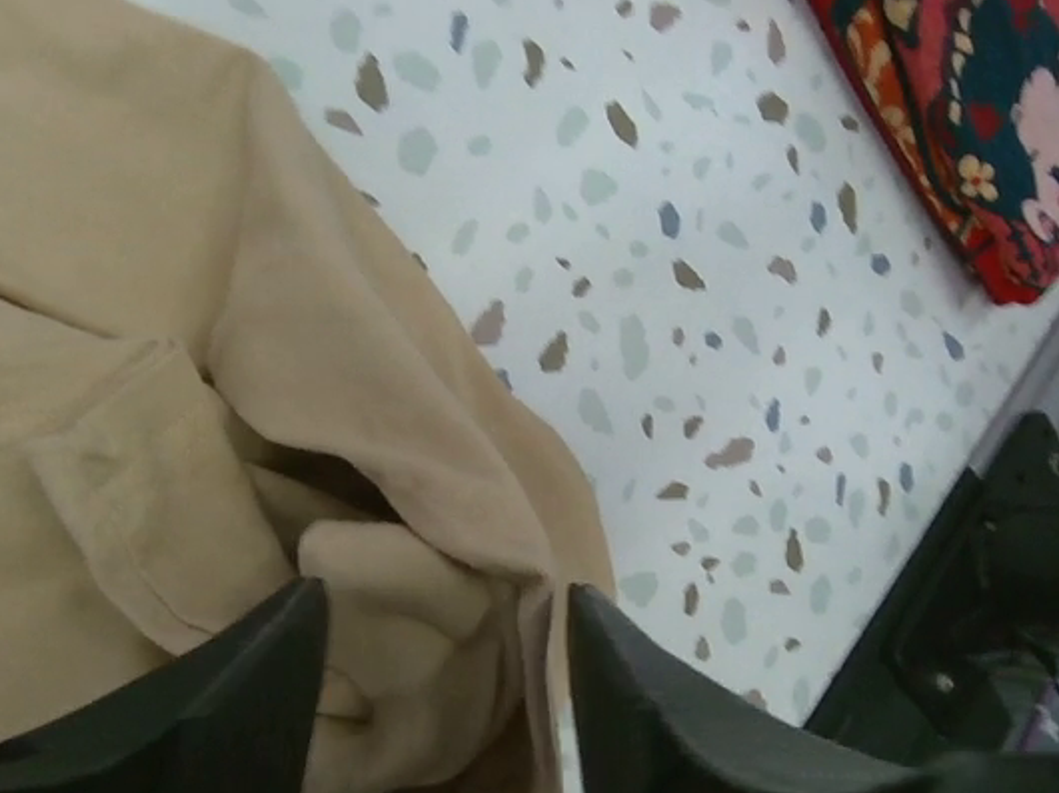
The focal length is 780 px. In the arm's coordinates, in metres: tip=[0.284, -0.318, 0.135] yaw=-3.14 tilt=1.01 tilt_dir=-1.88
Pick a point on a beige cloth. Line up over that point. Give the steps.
Beige cloth: at (152, 382)
Where the gripper would land: (423, 594)
Gap right in the image: about -0.050 m
Gap up in the image: about 0.049 m
Image right, in the arm's axes = (cos(yaw), sin(yaw)) = (cos(-3.14), sin(-3.14)) = (-1.000, -0.002)
Image up, in the arm's axes = (-sin(yaw), cos(yaw)) = (0.002, -1.000)
Move = gap right * image right + gap up * image up = -0.050 * (-1.000, -0.002) + 0.049 * (0.002, -1.000) = (0.050, -0.049) m
Goal = tip + move = (0.284, -0.318) + (0.050, -0.049) = (0.334, -0.367) m
Distance to move = sqrt(0.050^2 + (-0.049)^2) = 0.070 m
Lined up before moving (within 0.02 m)? 0.070 >= 0.02, so no
